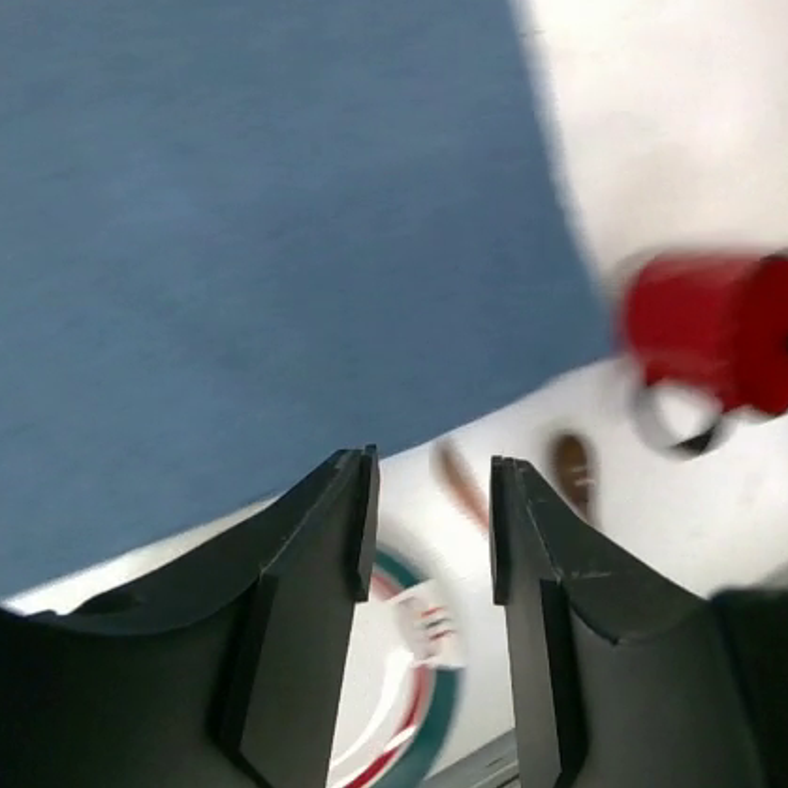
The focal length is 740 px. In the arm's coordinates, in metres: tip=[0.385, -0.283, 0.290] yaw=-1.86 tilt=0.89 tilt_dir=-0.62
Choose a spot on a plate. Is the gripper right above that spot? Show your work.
Plate: at (407, 655)
Spot straight below the gripper: (268, 391)
Error right in the picture ≈ 0.082 m
Error up in the picture ≈ -0.163 m
Picture right, in the arm's axes = (cos(yaw), sin(yaw)) = (cos(-1.86), sin(-1.86)) = (-0.285, -0.958)
Picture up, in the arm's axes = (-sin(yaw), cos(yaw)) = (0.958, -0.285)
Move = error right × picture right + error up × picture up = 0.082 × (-0.285, -0.958) + (-0.163) × (0.958, -0.285) = (-0.180, -0.032) m
Goal = tip + move = (0.385, -0.283) + (-0.180, -0.032) = (0.205, -0.315) m
Length of the move = √((-0.180)² + (-0.032)²) = 0.183 m
Lined up (within 0.02 m)? 0.183 ≥ 0.02, so no
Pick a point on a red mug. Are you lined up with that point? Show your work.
Red mug: at (711, 320)
Spot straight below the gripper: (268, 391)
Error right in the picture ≈ 0.211 m
Error up in the picture ≈ 0.039 m
Picture right, in the arm's axes = (cos(yaw), sin(yaw)) = (cos(-1.86), sin(-1.86)) = (-0.285, -0.958)
Picture up, in the arm's axes = (-sin(yaw), cos(yaw)) = (0.958, -0.285)
Move = error right × picture right + error up × picture up = 0.211 × (-0.285, -0.958) + 0.039 × (0.958, -0.285) = (-0.023, -0.213) m
Goal = tip + move = (0.385, -0.283) + (-0.023, -0.213) = (0.362, -0.496) m
Length of the move = √((-0.023)² + (-0.213)²) = 0.214 m
Lined up (within 0.02 m)? 0.214 ≥ 0.02, so no
